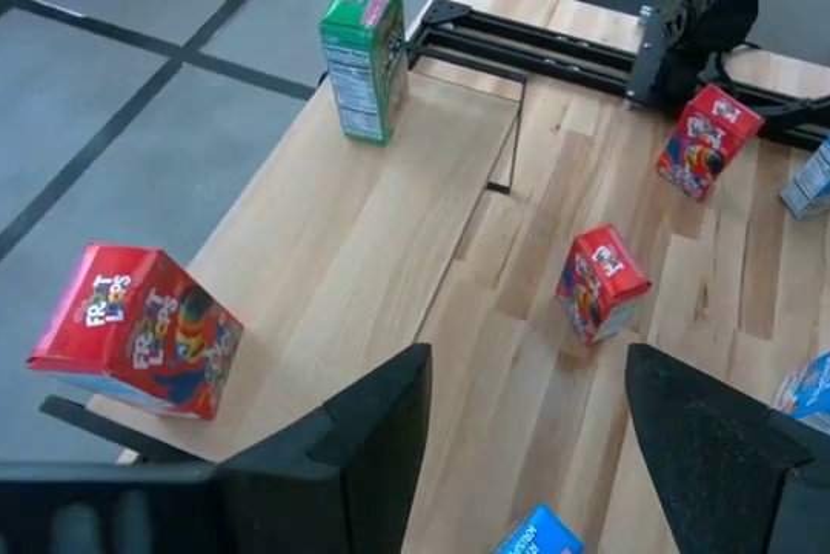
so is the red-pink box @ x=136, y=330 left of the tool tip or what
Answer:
yes
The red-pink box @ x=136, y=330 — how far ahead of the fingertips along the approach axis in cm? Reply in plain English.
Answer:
The axial distance from the jaws to the red-pink box @ x=136, y=330 is 14.1 cm.
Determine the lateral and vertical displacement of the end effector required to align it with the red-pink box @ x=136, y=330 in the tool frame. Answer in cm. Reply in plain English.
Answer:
To line the gripper up with the red-pink box @ x=136, y=330 in its own frame, it should move 19.9 cm left and 5.9 cm down.
